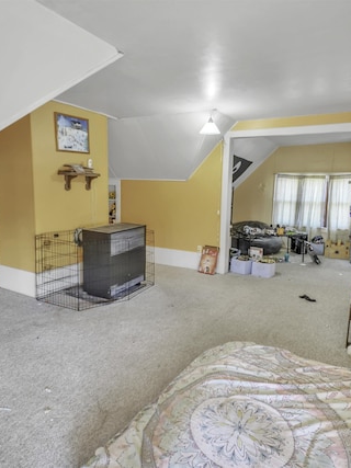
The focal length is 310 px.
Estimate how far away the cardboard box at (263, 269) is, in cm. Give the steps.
Edge pixels: (251, 269), (275, 269)
Physical size: about 38.7 cm
Apparent size = 275 - 251 = 24 px
Distance from the camera = focal length * physical size / apparent size = 310 * 38.7 / 24 = 499.9 cm
